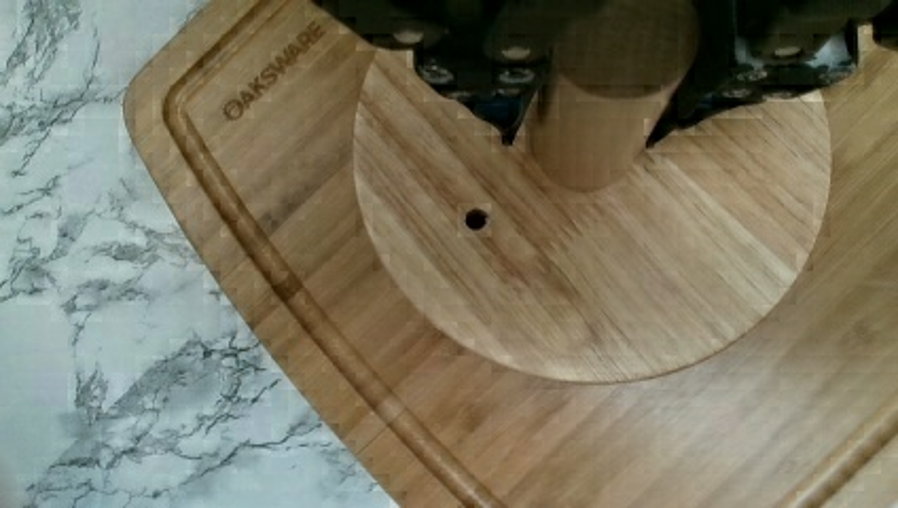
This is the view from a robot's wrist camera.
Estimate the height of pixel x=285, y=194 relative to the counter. roughly 19 mm
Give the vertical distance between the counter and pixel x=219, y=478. roughly 0 mm
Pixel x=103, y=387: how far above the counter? roughly 0 mm
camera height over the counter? roughly 246 mm
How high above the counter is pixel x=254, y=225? roughly 19 mm
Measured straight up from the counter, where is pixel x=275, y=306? roughly 18 mm
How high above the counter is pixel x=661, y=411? roughly 17 mm
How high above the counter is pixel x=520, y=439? roughly 17 mm
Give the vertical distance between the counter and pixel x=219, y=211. roughly 19 mm
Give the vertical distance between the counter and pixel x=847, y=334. roughly 16 mm
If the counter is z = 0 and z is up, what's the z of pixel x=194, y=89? roughly 20 mm
